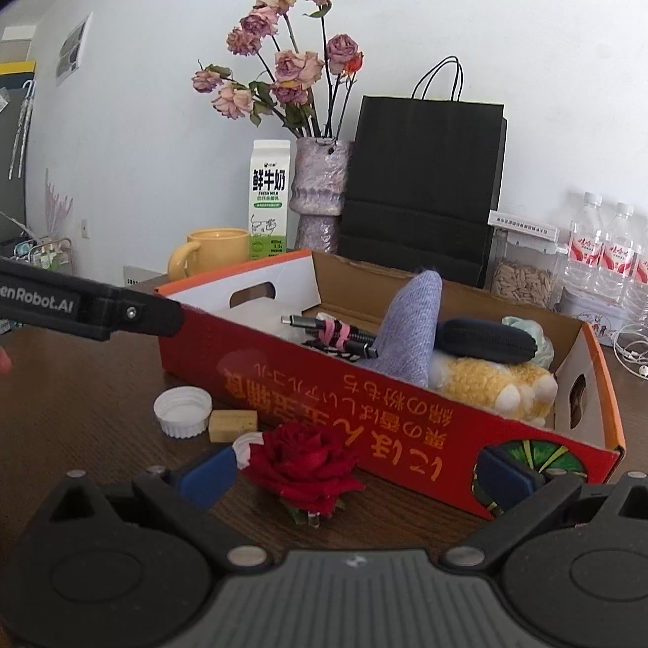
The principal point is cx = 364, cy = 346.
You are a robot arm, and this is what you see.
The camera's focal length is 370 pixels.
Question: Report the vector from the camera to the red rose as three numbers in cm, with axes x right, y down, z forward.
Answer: (-2.5, 5.0, 17.7)

